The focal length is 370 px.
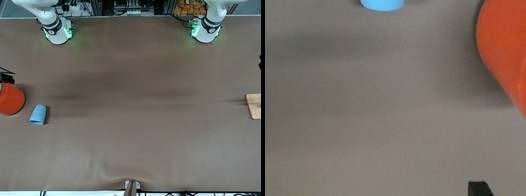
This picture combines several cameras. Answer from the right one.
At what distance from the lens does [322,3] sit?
0.468 metres

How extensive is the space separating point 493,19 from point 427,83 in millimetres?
145

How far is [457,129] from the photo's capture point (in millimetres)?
569

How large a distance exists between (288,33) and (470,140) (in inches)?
12.40

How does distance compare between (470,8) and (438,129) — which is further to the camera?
(438,129)

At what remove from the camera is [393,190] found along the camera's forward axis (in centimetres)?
62.3

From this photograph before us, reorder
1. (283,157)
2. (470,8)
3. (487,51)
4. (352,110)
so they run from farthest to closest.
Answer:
1. (283,157)
2. (352,110)
3. (470,8)
4. (487,51)

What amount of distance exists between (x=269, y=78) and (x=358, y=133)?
0.156 m

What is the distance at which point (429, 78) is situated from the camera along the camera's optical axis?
20.72 inches

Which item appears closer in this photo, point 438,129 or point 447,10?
point 447,10

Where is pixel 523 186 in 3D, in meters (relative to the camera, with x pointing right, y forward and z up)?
(0.211, 0.627, -0.144)

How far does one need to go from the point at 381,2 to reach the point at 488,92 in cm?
22.0

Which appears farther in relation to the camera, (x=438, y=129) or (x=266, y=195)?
(x=266, y=195)

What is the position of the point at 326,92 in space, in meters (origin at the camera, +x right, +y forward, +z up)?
(-0.100, 0.532, 0.008)

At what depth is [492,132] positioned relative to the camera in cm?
57.4

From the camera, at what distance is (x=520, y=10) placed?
0.372m

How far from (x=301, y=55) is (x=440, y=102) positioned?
8.36 inches

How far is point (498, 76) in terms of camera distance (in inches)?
16.76

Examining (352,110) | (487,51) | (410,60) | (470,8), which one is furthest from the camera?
(352,110)

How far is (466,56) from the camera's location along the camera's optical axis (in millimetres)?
512

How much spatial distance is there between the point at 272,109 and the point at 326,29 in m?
0.152

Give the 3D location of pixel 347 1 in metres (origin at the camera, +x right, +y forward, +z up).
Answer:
(-0.063, 0.468, 0.127)

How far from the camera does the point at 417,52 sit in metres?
0.506
